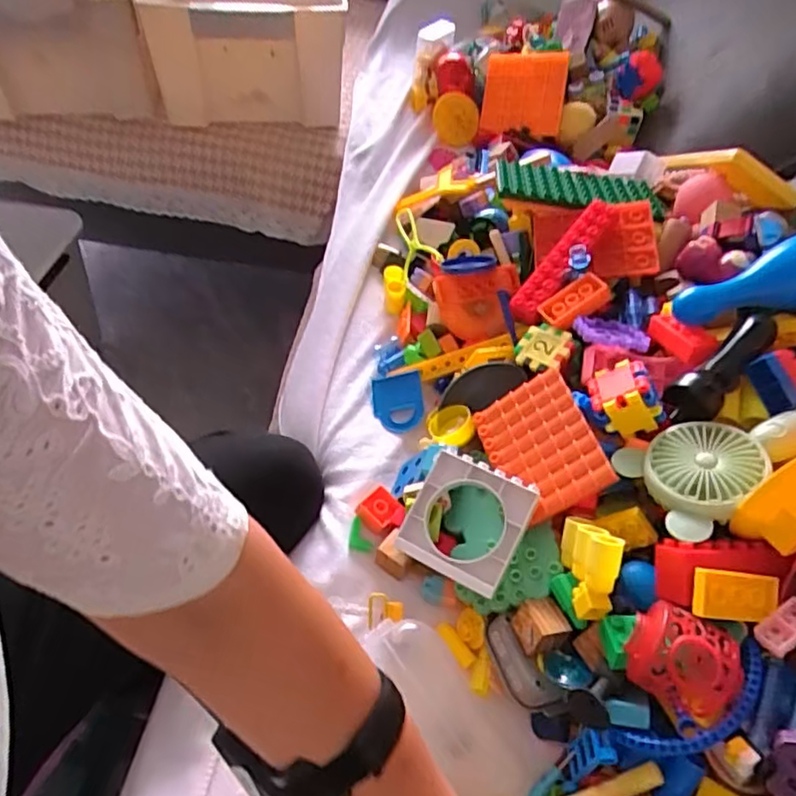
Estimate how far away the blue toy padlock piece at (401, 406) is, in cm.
67.3
